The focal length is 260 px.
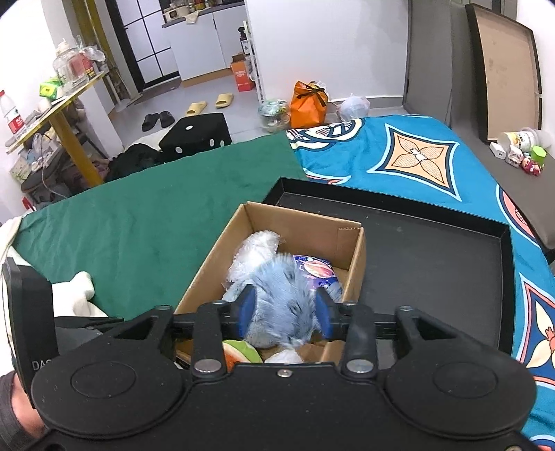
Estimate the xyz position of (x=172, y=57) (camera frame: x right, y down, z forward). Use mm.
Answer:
(-1324, -2018, 2339)

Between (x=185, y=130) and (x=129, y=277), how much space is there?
3.150 feet

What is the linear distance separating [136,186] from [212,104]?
153.2cm

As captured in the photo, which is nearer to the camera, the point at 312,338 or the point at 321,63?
the point at 312,338

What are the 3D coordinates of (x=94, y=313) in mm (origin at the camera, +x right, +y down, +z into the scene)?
(-318, 141, 329)

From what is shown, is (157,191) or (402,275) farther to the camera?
(157,191)

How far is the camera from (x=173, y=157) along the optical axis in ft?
3.750

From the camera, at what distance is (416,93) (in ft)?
4.285

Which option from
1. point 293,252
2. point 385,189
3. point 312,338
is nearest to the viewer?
point 312,338

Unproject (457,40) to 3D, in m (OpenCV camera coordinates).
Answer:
(0.450, -0.493, 0.421)

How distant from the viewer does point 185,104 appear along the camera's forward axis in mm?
1936

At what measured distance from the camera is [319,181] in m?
0.472

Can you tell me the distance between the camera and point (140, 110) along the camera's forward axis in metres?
2.161

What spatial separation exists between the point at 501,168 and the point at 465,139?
0.447 feet

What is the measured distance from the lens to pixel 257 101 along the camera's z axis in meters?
1.697

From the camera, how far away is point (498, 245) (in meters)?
0.316

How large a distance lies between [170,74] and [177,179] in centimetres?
286.7

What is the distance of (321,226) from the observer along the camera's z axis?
0.296 meters

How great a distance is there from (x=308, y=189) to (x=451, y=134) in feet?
1.327

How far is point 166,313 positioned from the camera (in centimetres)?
8.4

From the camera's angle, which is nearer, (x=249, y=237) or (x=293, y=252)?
(x=249, y=237)

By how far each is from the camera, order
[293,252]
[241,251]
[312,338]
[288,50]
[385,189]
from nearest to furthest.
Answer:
[312,338]
[241,251]
[293,252]
[385,189]
[288,50]

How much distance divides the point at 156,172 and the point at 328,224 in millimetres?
486
